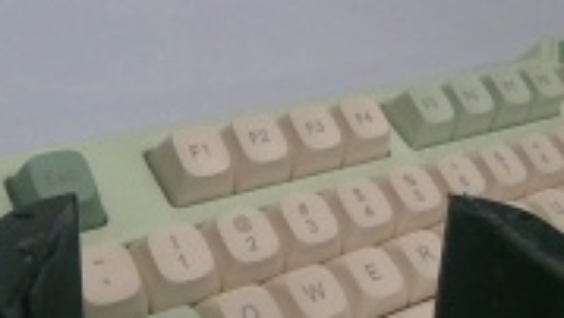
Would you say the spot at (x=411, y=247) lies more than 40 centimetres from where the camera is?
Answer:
no
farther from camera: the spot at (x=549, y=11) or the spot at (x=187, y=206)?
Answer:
spot at (x=549, y=11)
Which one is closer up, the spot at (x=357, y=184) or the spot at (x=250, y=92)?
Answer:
spot at (x=357, y=184)
